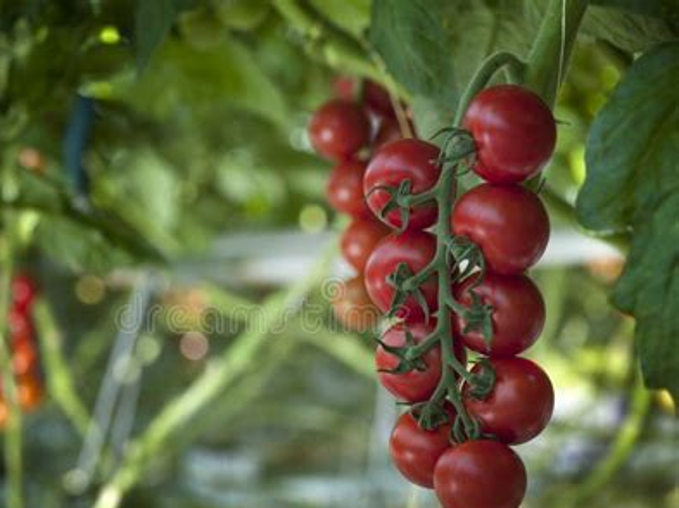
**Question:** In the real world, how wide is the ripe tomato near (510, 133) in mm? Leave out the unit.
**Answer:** 34

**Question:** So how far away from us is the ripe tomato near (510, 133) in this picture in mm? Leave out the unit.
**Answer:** 530

